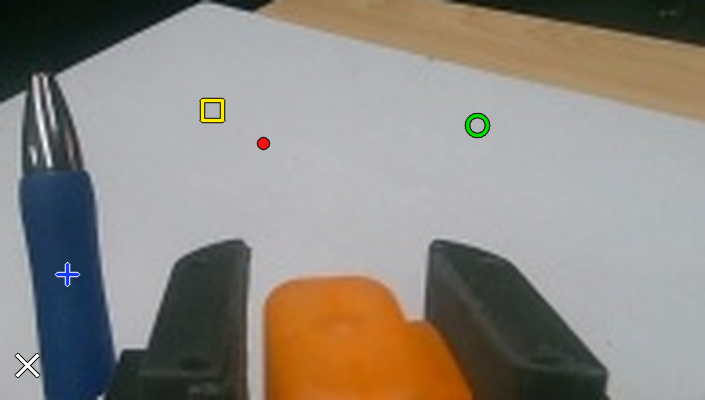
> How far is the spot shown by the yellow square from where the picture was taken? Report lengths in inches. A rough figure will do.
16
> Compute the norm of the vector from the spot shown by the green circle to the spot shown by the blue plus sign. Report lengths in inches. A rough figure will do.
11
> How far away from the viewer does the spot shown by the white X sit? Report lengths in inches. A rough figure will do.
10
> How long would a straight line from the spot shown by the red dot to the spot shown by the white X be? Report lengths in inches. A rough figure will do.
6
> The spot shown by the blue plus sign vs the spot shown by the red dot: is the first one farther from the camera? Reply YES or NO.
NO
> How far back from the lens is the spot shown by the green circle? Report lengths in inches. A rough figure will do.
14
